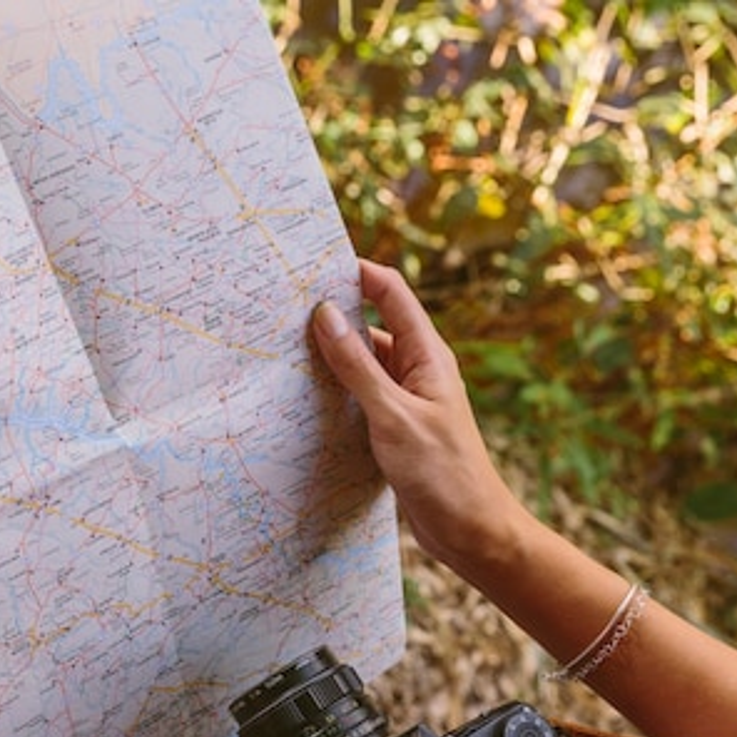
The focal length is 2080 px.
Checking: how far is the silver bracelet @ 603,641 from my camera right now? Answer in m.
0.945
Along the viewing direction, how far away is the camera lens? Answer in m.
0.899
